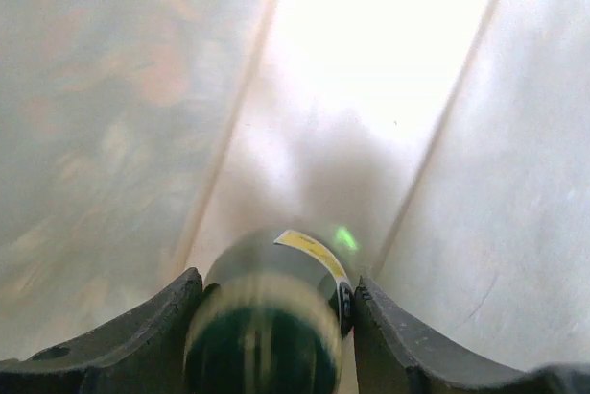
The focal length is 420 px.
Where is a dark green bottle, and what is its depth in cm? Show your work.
Location: (271, 322)
Opposite edges: (196, 313), (340, 346)
Apparent span = √((340 - 196)² + (346 - 313)²) = 148 px
Physical span ≈ 4.3 cm
Distance from the camera = focal length × physical span / apparent span = 420 × 4.3 / 148 = 12.2 cm
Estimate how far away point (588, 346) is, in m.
0.195
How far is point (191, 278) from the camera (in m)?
0.134
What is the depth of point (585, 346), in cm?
19.5
